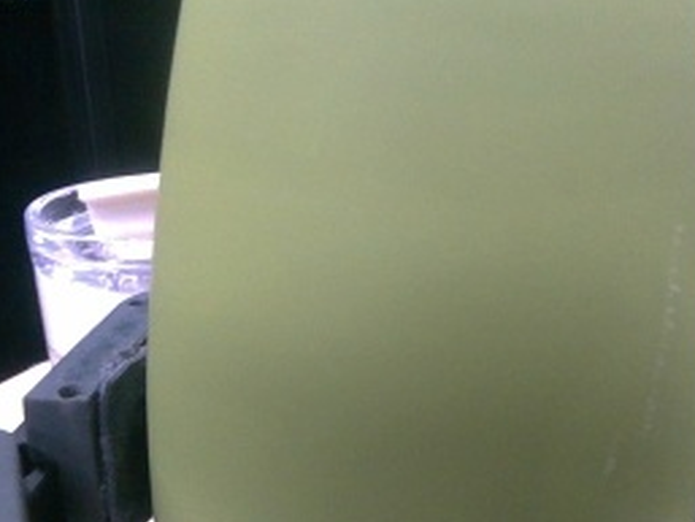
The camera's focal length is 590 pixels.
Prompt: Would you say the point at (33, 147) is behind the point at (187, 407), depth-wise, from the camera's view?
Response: Yes.

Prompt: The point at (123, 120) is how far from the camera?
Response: 4.6 ft.

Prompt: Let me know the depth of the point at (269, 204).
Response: 0.2 ft.

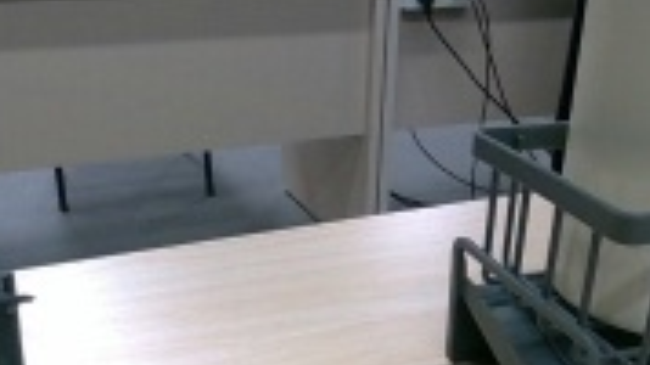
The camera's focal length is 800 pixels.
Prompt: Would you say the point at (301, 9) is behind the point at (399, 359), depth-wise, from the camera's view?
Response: Yes.

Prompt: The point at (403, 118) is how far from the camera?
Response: 5.9 ft.

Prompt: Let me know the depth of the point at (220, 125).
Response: 5.4 ft.

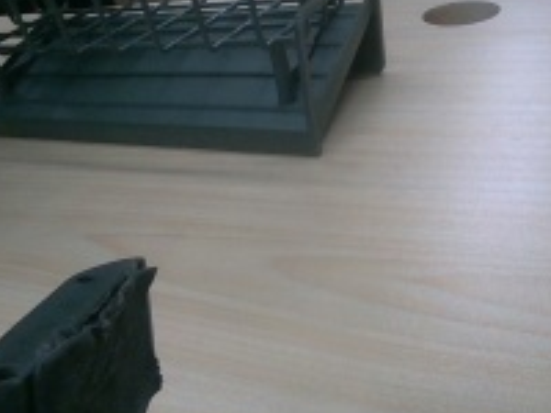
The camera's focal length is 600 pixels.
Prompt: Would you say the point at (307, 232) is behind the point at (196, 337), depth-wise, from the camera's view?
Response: Yes.

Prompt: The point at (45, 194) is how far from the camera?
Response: 1.0 ft.

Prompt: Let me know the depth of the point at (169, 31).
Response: 1.1 ft.

